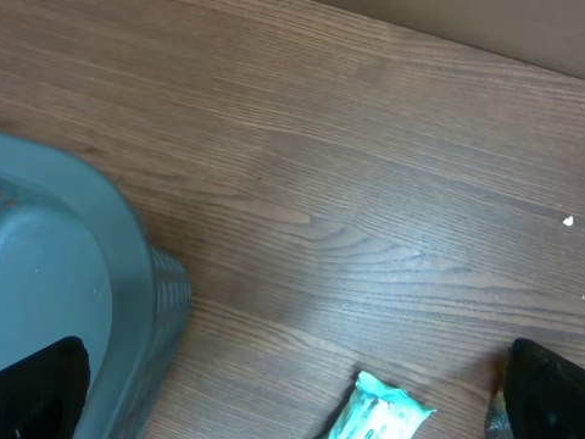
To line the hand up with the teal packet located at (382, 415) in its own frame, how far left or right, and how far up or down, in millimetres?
right by 89 mm, down by 267 mm
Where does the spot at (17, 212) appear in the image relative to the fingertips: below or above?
above
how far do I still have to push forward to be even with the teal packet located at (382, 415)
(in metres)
0.192 m
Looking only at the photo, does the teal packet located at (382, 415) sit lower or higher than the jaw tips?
lower
